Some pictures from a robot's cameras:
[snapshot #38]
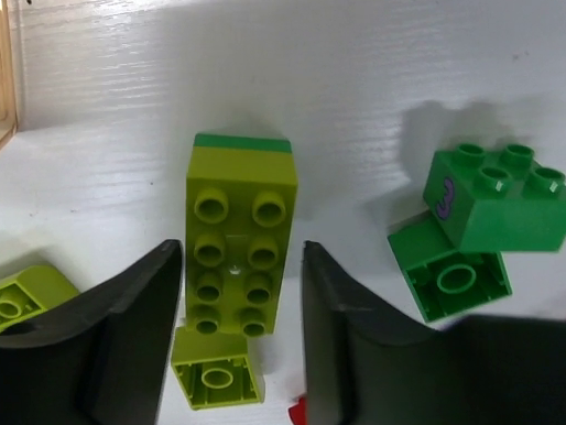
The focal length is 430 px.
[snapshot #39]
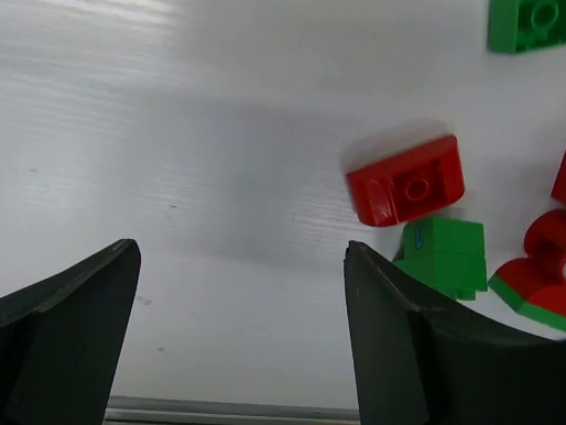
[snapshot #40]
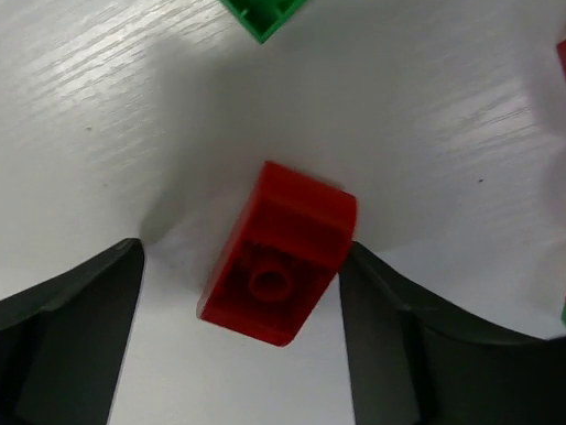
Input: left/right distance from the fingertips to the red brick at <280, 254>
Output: 0.015 meters to the right
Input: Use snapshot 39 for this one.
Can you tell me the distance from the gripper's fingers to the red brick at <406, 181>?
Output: 0.125 meters
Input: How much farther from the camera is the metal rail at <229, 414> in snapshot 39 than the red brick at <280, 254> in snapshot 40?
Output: 0.184 meters
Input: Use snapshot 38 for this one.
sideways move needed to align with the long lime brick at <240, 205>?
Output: 0.003 meters to the right
